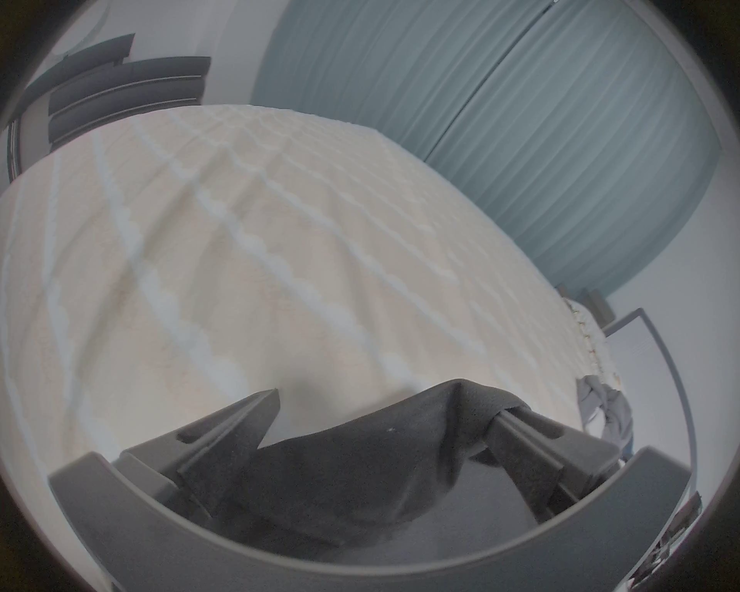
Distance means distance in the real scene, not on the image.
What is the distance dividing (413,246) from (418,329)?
0.395 feet

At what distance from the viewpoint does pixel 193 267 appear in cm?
10.0

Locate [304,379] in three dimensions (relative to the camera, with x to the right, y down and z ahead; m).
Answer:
(-0.035, 0.045, 0.100)

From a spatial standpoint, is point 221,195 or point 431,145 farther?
point 431,145

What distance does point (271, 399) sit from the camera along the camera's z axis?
82 mm

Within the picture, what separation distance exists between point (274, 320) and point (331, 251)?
80 mm

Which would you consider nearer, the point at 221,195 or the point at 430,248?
the point at 221,195

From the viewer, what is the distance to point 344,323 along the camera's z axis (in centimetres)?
13.2

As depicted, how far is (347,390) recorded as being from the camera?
108mm

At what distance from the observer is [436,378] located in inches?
5.57

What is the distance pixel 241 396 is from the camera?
3.16 inches

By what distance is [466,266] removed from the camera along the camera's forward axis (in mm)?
296

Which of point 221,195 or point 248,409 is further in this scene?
point 221,195

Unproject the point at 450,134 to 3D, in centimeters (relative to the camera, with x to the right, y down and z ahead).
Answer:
(47.4, -93.5, 91.7)

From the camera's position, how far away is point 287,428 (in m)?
0.081

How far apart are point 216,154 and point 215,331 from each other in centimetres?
22.7

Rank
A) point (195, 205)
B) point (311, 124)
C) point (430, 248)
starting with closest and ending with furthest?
point (195, 205)
point (430, 248)
point (311, 124)

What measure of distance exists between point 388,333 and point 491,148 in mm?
1322

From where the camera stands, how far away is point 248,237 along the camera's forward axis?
133 millimetres

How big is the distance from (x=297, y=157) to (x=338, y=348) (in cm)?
28.3

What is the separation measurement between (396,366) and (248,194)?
19.8 centimetres

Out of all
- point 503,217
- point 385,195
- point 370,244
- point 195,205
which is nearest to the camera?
point 195,205

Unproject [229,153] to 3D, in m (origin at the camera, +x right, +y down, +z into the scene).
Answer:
(-0.173, -0.176, 0.182)
